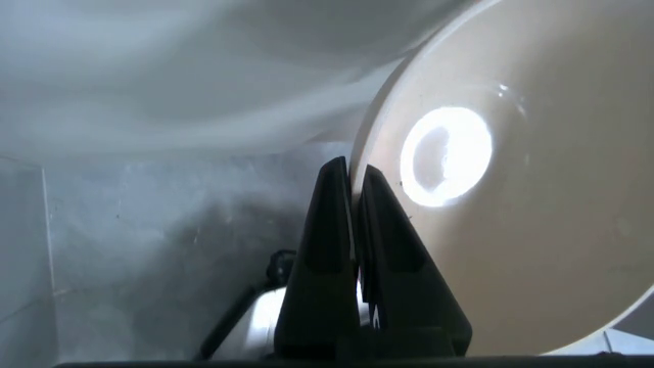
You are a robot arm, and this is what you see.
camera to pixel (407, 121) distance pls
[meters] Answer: 0.144 meters
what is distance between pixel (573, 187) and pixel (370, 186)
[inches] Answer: 4.7 inches
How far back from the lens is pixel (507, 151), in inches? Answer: 6.6 inches
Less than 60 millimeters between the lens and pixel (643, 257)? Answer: No
